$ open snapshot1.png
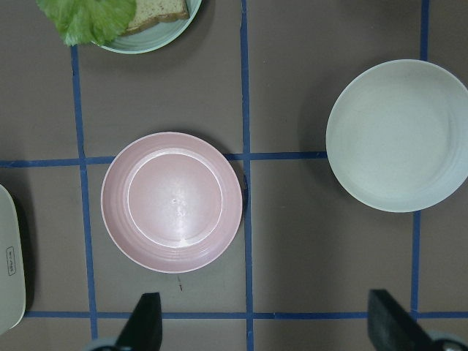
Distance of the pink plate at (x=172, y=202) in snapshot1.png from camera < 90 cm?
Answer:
Yep
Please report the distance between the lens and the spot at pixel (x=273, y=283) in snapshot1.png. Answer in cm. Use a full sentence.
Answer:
The distance between the lens and the spot at pixel (x=273, y=283) in snapshot1.png is 50.8 cm.
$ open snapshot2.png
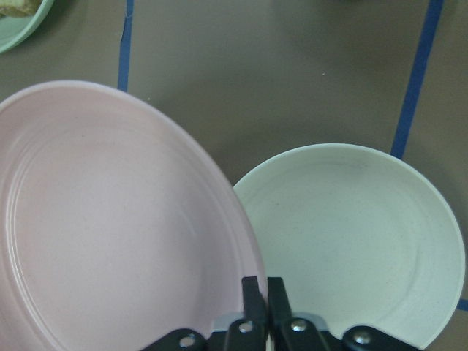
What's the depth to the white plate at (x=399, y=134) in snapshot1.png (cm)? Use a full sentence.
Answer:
The z-distance from the camera to the white plate at (x=399, y=134) in snapshot1.png is 46.8 cm.
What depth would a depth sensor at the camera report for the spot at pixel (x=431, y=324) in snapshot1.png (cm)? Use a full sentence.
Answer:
The depth of the spot at pixel (x=431, y=324) in snapshot1.png is 50.1 cm.
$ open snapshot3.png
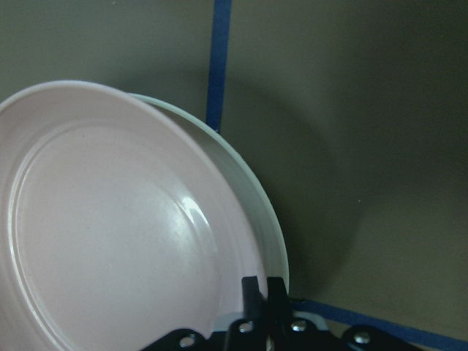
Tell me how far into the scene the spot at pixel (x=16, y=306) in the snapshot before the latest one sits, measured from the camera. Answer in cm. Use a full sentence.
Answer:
Along the camera's viewing axis, the spot at pixel (x=16, y=306) in the snapshot before the latest one is 21.2 cm out.
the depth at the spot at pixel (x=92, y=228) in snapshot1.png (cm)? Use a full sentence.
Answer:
From where the picture was taken, the spot at pixel (x=92, y=228) in snapshot1.png is about 51.6 cm away.
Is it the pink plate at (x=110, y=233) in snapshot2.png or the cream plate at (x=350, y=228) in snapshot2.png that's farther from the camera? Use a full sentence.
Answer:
Measured from the camera, the farther of the pink plate at (x=110, y=233) in snapshot2.png and the cream plate at (x=350, y=228) in snapshot2.png is the cream plate.
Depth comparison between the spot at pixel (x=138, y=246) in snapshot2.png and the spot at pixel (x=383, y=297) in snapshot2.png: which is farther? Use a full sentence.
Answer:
Of the spot at pixel (x=138, y=246) in snapshot2.png and the spot at pixel (x=383, y=297) in snapshot2.png, the more remote from the camera is the spot at pixel (x=383, y=297) in snapshot2.png.
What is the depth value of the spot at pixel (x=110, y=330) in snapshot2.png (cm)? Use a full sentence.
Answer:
From where the picture was taken, the spot at pixel (x=110, y=330) in snapshot2.png is about 20.6 cm away.
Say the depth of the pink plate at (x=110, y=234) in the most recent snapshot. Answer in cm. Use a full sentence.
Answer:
Along the camera's viewing axis, the pink plate at (x=110, y=234) in the most recent snapshot is 19.1 cm out.
